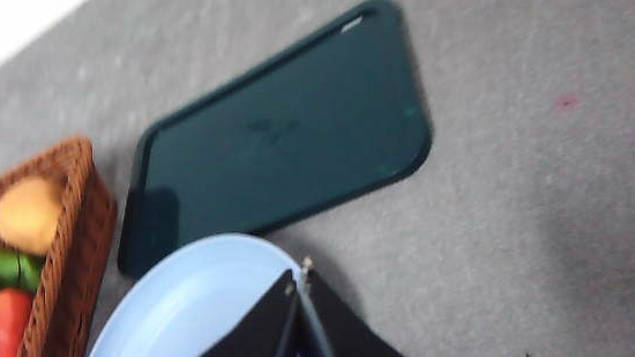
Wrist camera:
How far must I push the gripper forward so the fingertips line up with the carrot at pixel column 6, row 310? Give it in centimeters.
24.2
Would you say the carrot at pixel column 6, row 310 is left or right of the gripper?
left
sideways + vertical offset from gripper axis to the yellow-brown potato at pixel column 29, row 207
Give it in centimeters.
left: 22.5, down: 10.5
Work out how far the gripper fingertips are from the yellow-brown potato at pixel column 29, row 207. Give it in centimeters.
38.6
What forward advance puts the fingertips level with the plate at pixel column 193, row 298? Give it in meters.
0.203
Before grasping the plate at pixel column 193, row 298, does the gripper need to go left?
yep
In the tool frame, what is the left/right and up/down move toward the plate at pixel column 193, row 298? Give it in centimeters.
left: 7.4, down: 13.3
